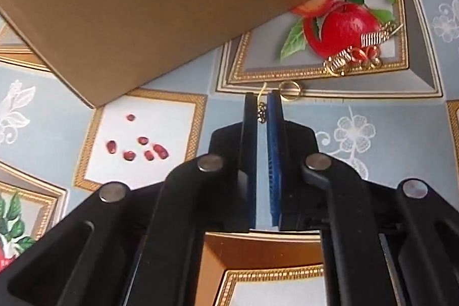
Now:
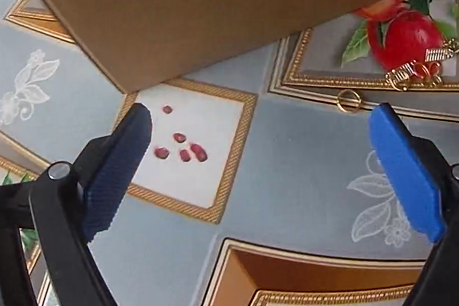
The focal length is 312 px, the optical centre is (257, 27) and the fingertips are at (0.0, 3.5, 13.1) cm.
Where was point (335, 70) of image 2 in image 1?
[275, 65]
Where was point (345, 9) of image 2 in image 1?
[282, 9]
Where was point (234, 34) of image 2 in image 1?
[183, 44]
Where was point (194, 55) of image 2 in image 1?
[150, 67]
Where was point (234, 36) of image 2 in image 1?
[183, 45]
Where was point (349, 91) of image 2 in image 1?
[289, 82]
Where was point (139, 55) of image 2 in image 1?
[103, 73]
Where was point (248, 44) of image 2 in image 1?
[195, 51]
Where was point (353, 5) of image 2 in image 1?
[290, 5]
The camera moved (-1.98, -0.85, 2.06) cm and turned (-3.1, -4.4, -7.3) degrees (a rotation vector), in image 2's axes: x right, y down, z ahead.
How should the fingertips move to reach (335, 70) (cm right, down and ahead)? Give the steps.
In image 1: (275, 65)
Lens distortion: small
Corrected for the turn = (275, 65) rotated by (3.1, 4.4, 7.3) degrees = (295, 52)
Disparity in x = 295 - 335 = -40 px
Pixels from centre = 295 - 257 = 38 px
Depth = (focal length * move right - pixels from centre * move ahead) / disparity = (312 * (-1.98) - 38 * 2.06) / (-40) = (-617.76 - 78.28) / (-40) = -696.04 / (-40) = 17.4 cm
Right of the camera ~ 4.5 cm
Down from the camera ~ 2.5 cm
From the fingertips = (right, down, depth) - fingertips = (4.5, 2.5, 17.4) - (0.0, 3.5, 13.1) = (4.5, -1.0, 4.3) cm
Is that point where the fingertips would close? no
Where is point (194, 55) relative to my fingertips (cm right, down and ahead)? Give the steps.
In image 1: (150, 67)
Lens distortion: too large to triangulate
Estimated depth ~ 15.5 cm
Right of the camera = (x - centre x) * depth / focal length = (194 - 257) * 15.5 / 312 = -3.1 cm
Down from the camera = (y - centre y) * depth / focal length = (55 - 27) * 15.5 / 312 = 1.4 cm
From the fingertips = (right, down, depth) - fingertips = (-3.1, 1.4, 15.5) - (0.0, 3.5, 13.1) = (-3.1, -2.1, 2.4) cm
Is that point where the fingertips would close? no
